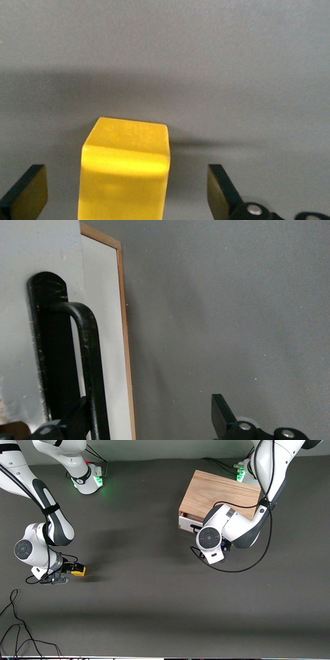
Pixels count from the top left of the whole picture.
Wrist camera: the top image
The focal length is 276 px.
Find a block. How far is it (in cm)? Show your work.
Pixel: (123, 179)
Opposite edges: (80, 168), (168, 179)
Apparent size = √((168 − 80)² + (179 − 168)²) = 89 px
Real size ≈ 4.7 cm
Depth = focal length × real size ÷ apparent size = 276 × 4.7 ÷ 89 = 14.6 cm
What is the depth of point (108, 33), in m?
0.186
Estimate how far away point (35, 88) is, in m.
0.194
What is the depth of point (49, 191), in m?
0.208
